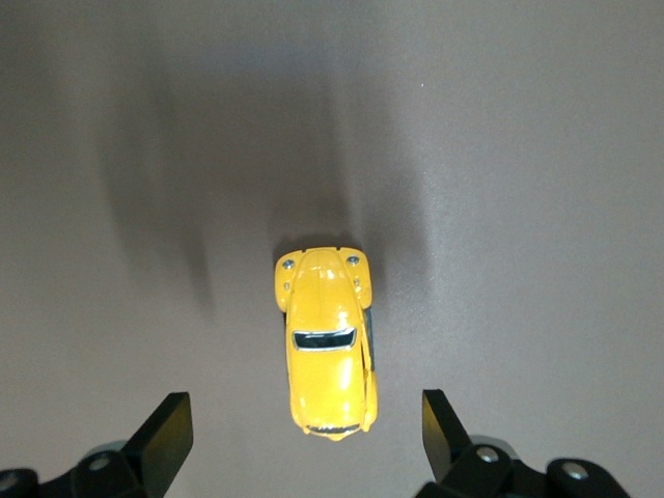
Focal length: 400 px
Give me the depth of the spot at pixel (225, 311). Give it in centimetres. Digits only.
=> 21.4
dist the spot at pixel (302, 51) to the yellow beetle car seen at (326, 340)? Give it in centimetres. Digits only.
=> 13.2
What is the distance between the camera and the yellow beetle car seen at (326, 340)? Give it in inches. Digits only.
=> 6.8
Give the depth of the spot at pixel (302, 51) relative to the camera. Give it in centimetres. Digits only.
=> 18.5
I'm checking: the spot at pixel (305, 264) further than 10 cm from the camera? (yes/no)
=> yes
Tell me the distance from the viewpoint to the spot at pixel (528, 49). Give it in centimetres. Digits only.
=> 18.1
